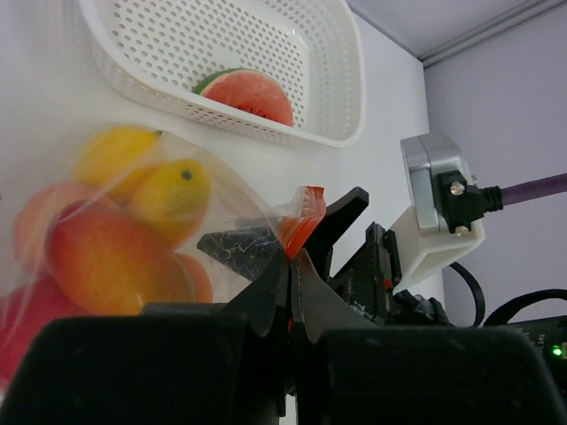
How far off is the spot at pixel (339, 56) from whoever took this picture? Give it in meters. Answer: ~0.510 meters
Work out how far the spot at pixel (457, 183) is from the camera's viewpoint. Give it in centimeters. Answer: ~14.3 centimeters
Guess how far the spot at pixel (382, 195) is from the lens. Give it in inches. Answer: ~24.8 inches
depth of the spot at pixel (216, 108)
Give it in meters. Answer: ~0.326 meters
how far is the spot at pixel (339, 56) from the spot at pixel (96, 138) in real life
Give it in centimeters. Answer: ~35.7 centimeters
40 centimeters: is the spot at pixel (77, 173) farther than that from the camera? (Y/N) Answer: N
